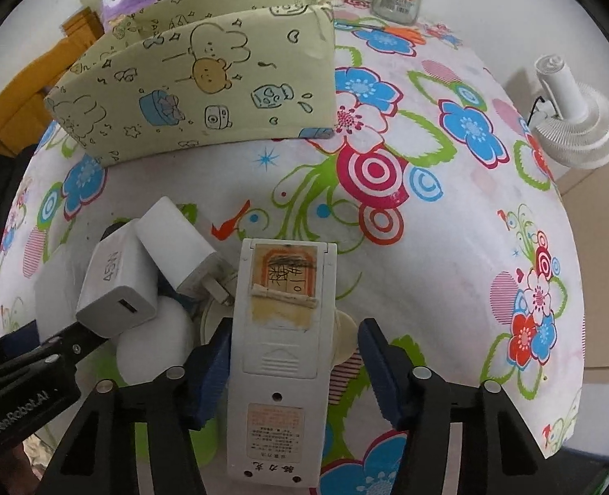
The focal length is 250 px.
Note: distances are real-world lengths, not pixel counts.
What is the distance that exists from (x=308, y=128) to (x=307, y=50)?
0.187 ft

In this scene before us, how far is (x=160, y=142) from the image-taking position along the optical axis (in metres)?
0.150

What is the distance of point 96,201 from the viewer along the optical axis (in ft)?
0.521

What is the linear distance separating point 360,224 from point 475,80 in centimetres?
28.3

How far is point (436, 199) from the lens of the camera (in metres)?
0.153

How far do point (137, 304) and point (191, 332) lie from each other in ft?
0.108

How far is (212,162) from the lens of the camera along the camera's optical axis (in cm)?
16.4

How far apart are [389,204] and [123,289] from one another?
155mm

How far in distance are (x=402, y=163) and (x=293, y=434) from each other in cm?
17.5

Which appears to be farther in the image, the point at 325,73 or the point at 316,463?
the point at 325,73

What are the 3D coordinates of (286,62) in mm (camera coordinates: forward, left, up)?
(101, 8, 92)

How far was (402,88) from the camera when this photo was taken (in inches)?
7.63

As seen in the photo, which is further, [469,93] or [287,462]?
[469,93]

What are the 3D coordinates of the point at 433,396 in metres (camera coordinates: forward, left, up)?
(0.060, -0.040, -0.045)

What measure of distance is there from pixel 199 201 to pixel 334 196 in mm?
88

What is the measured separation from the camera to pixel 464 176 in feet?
0.530

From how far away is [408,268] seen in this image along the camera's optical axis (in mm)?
140

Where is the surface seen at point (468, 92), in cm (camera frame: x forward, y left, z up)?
(20.3, -18.8, 18.0)

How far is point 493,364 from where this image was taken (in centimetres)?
11.9

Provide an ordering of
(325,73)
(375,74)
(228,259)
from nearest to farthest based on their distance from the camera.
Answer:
1. (325,73)
2. (228,259)
3. (375,74)

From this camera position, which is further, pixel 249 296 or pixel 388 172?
pixel 388 172

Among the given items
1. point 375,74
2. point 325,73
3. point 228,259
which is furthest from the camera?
point 375,74

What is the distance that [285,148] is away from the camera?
16.6cm
